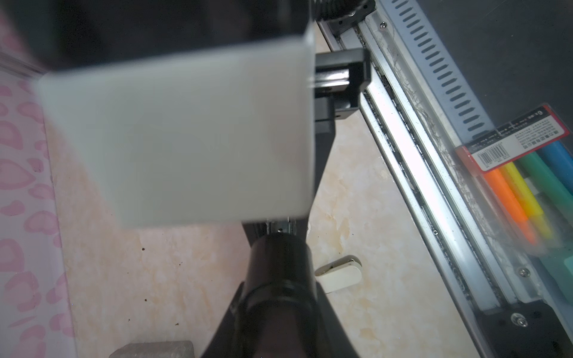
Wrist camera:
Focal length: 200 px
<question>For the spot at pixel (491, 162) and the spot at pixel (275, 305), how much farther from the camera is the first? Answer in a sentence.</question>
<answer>The depth gap between the spot at pixel (275, 305) and the farther spot at pixel (491, 162) is 17.6cm.</answer>
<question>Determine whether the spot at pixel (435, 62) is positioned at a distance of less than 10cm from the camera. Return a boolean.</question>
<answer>false</answer>
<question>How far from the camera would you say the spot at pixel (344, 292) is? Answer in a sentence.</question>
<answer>The depth at the spot at pixel (344, 292) is 29.1cm.</answer>
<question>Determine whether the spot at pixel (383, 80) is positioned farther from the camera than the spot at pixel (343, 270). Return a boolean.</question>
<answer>true</answer>
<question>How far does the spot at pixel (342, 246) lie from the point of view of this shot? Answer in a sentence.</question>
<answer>From the look of it, the spot at pixel (342, 246) is 29.8cm from the camera.</answer>
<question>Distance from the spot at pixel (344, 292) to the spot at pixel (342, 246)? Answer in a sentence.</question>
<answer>Taking depth into account, the spot at pixel (342, 246) and the spot at pixel (344, 292) are 6.1cm apart.</answer>
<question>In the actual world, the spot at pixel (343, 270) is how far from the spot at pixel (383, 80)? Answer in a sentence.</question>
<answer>The distance of the spot at pixel (343, 270) from the spot at pixel (383, 80) is about 26.6cm.</answer>
